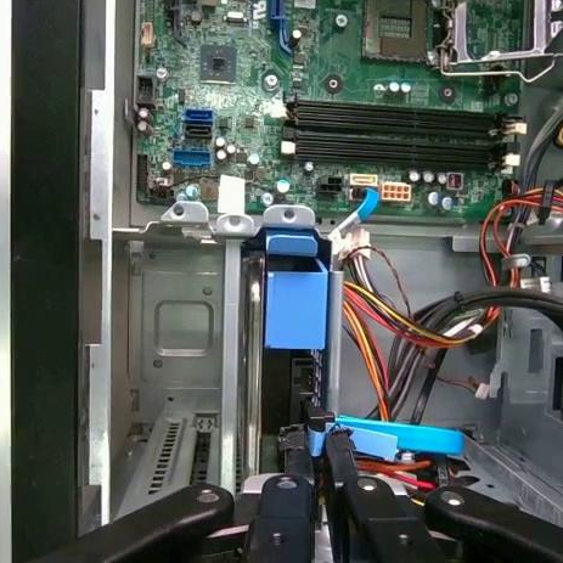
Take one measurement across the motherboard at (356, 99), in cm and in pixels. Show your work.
Real size ≈ 24.3 cm
Edges: (135, 99), (518, 99)
Size in pixels = 518 − 135 = 383 px
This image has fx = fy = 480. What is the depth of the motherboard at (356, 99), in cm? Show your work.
Distance = focal length × real size / size in pixels = 480 × 24.3 / 383 = 30.5 cm
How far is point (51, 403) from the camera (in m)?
0.141
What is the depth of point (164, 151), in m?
0.291
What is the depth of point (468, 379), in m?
0.338
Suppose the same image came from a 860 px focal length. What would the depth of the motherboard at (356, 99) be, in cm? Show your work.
Distance = focal length × real size / size in pixels = 860 × 24.3 / 383 = 54.6 cm
